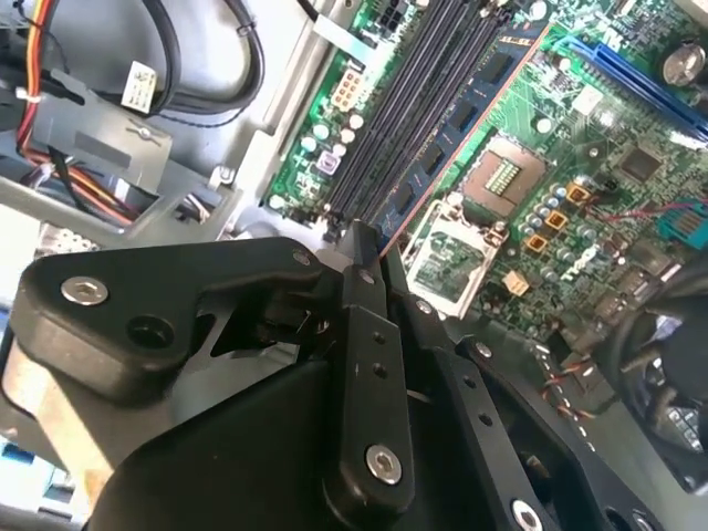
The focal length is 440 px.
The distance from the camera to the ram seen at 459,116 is 14.2 cm.
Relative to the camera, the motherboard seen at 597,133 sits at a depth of 24.6 cm.
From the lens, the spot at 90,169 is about 24.7 cm away.
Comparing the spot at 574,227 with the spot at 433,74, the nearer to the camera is the spot at 433,74.
